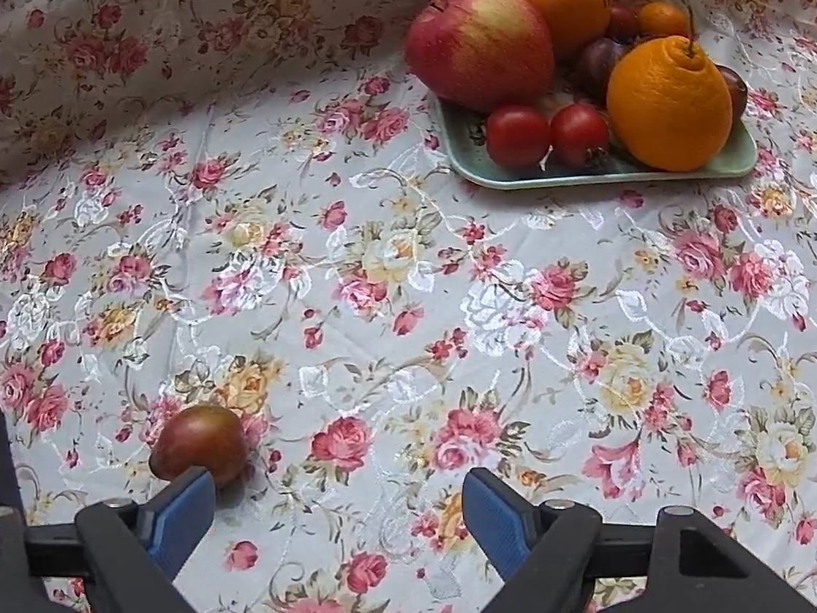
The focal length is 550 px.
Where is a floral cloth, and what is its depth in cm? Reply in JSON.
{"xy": [105, 159], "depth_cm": 32.5}
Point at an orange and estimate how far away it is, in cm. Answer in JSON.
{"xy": [670, 110], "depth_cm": 20.0}
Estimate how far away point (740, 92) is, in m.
0.212
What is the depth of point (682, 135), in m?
0.206
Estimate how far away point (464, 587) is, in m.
0.189
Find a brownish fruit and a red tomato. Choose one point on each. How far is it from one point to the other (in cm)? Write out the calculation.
Brownish fruit: at (207, 437), depth ≈ 20.5 cm
Red tomato: at (516, 129), depth ≈ 23.6 cm
Offset in the image plane ≈ 19.2 cm
Depth offset = 23.6 - 20.5 = 3.1 cm
Total distance = sqrt(offset in the image plane^2 + depth offset^2) = sqrt(19.2^2 + 3.1^2) = 19.4 cm
